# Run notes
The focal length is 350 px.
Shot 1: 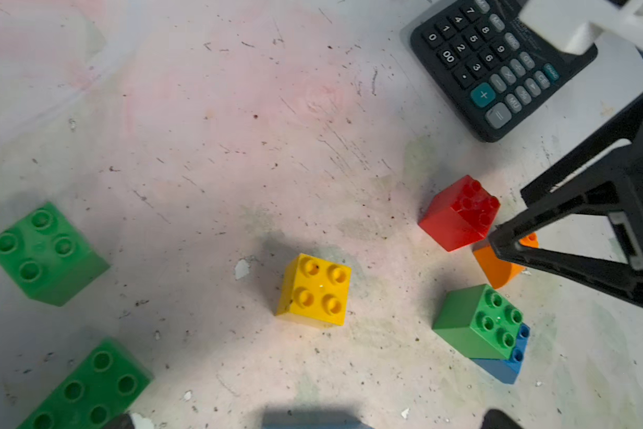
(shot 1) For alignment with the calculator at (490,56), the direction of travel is right.
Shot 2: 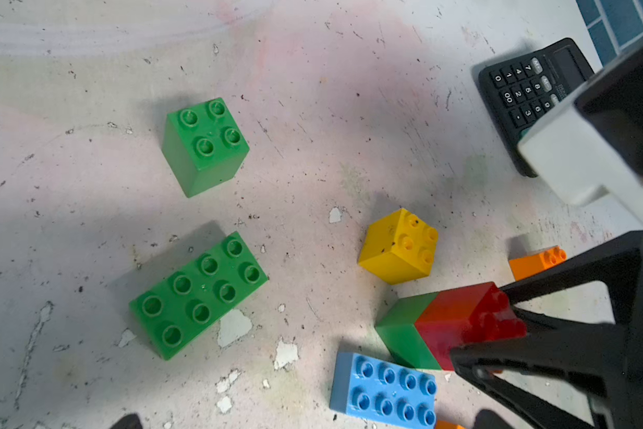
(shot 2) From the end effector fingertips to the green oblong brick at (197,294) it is 3.9 inches.
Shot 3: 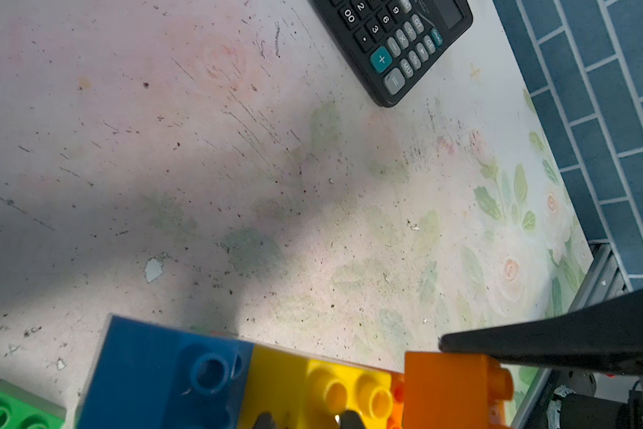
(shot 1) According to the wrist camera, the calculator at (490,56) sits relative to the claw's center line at 2.6 inches up.
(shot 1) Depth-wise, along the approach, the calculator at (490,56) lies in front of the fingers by 10.9 inches.
